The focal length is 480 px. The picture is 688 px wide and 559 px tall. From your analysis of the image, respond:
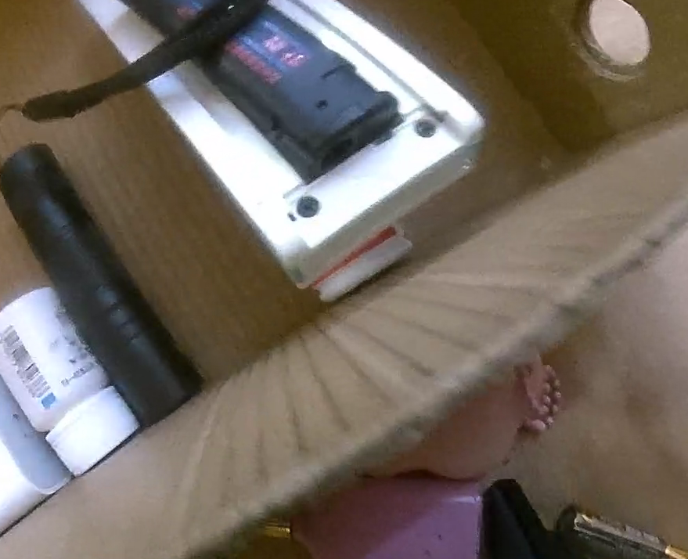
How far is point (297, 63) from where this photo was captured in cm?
7.5

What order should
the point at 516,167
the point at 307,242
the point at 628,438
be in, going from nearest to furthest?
the point at 307,242, the point at 628,438, the point at 516,167

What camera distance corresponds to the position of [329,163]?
73mm

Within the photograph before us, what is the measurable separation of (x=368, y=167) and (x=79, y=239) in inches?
2.91

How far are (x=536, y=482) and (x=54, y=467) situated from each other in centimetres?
11.8

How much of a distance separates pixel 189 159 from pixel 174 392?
60 mm

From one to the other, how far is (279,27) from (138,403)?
0.09 meters

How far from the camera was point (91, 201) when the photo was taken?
118 mm

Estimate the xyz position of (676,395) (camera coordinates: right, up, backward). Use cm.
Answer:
(8.8, -2.7, -10.2)

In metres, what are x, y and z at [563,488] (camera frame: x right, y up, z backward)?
(0.052, -0.048, -0.098)

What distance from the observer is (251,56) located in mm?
77

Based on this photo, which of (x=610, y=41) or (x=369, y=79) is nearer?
(x=369, y=79)

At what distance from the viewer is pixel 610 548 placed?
0.301 ft

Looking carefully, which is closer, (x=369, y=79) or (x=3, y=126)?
(x=369, y=79)

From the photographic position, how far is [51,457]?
9.8 cm

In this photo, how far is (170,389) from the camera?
0.10 metres

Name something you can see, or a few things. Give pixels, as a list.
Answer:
- cardboard box (286, 420)

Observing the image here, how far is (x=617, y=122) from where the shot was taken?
0.369 feet
